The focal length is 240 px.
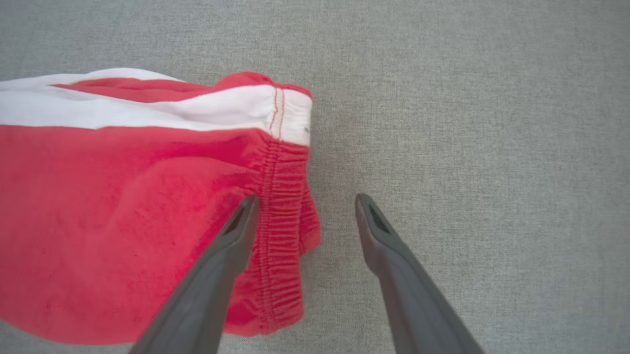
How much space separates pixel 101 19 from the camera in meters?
0.17

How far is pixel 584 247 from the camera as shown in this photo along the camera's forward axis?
145 mm

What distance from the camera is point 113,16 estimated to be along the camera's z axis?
17.2cm

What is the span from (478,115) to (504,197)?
0.06 meters

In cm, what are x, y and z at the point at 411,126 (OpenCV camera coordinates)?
(6.1, -4.4, 15.3)

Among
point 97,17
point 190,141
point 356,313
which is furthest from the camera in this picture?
point 97,17

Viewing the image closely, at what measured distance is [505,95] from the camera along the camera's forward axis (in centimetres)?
15.3

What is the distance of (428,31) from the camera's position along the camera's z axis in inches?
6.29

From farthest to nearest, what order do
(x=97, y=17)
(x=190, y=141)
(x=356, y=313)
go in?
1. (x=97, y=17)
2. (x=356, y=313)
3. (x=190, y=141)

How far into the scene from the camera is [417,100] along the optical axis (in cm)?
15.4

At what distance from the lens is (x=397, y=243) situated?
0.263 ft

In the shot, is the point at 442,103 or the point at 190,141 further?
the point at 442,103

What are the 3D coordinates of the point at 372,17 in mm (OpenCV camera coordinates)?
(39, -122, 162)

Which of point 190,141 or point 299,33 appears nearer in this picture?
point 190,141

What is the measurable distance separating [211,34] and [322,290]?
0.19 metres

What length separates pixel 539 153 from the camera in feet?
0.49

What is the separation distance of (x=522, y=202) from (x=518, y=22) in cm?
12.6

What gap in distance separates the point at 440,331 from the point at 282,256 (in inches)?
3.22

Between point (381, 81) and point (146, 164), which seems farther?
point (381, 81)

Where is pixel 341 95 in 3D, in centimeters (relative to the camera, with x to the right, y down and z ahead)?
(1.6, -6.5, 15.6)

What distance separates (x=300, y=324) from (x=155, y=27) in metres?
0.23

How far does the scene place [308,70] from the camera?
0.16 m

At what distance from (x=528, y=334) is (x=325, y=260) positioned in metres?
0.14
